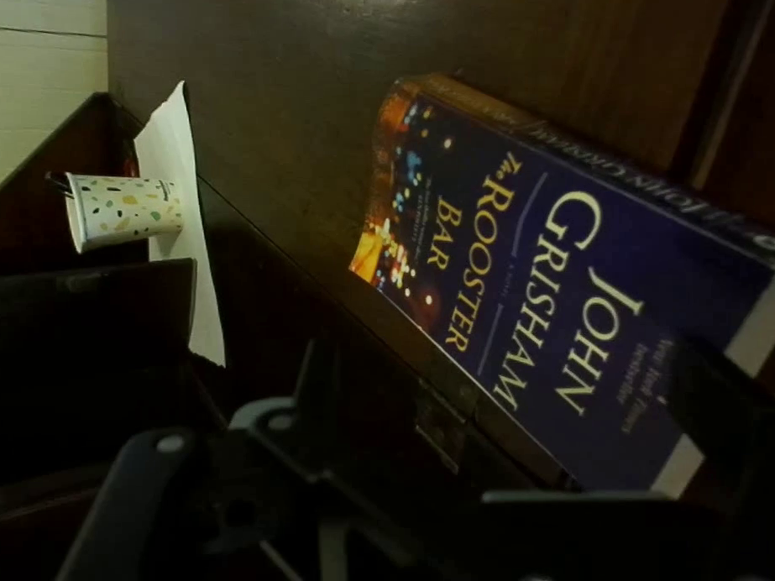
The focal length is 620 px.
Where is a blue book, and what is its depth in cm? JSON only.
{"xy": [560, 263], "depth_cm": 22.0}
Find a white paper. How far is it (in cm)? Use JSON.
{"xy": [164, 138], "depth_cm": 72.4}
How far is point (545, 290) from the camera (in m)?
0.230
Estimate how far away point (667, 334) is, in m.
0.190
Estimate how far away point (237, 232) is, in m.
0.575
